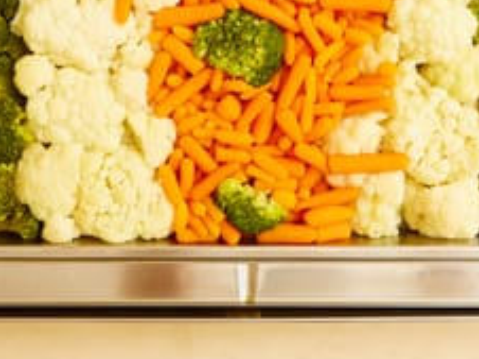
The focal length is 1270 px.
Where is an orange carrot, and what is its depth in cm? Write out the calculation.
Location: (367, 162)
Edge pixels: (329, 164), (405, 160)
Size in pixels = √((405 - 329)² + (164 - 160)²) = 76 px
Actual size ≈ 5.1 cm
Distance = focal length × actual size / size in pixels = 1270 × 5.1 / 76 = 85.2 cm
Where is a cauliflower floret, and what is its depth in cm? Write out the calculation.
Location: (435, 132)
Edge pixels: (397, 75), (473, 177)
Size in pixels = √((473 - 397)² + (177 - 75)²) = 127 px
Actual size ≈ 8.5 cm
Distance = focal length × actual size / size in pixels = 1270 × 8.5 / 127 = 85.0 cm
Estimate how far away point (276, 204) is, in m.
0.85
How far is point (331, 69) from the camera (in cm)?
86.0
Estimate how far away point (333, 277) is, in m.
0.83
